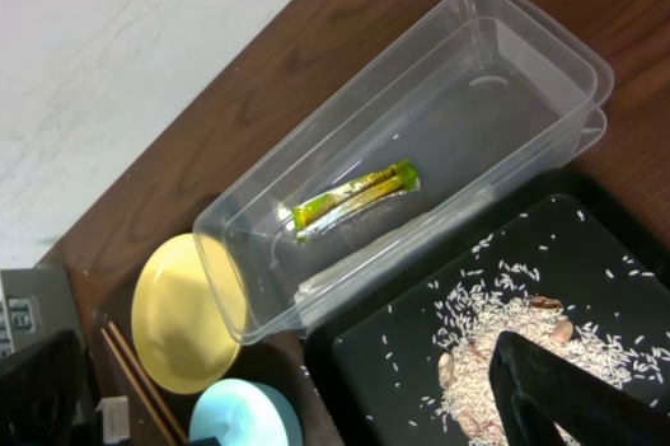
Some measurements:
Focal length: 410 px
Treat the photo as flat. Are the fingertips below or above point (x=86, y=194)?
Below.

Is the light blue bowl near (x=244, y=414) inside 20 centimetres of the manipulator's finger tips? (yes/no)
No.

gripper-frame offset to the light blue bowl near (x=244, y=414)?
4.0 centimetres to the left / 28.8 centimetres down / 22.5 centimetres forward.

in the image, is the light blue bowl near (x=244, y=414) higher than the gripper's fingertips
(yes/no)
No.

